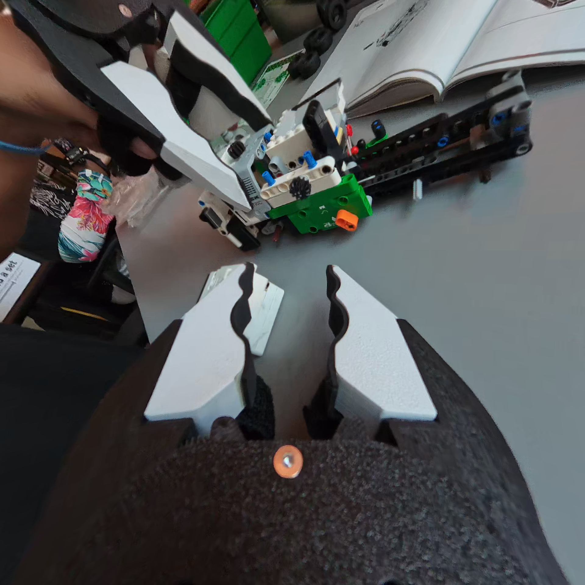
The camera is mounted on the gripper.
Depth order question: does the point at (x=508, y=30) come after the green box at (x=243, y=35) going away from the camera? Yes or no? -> no
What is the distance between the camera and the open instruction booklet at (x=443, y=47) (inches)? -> ~7.1 in
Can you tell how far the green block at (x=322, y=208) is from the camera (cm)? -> ~16.8 cm
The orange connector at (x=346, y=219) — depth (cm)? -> ~16.3 cm
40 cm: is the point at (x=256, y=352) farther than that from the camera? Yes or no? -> no
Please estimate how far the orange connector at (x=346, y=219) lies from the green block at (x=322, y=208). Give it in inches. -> ~0.7 in
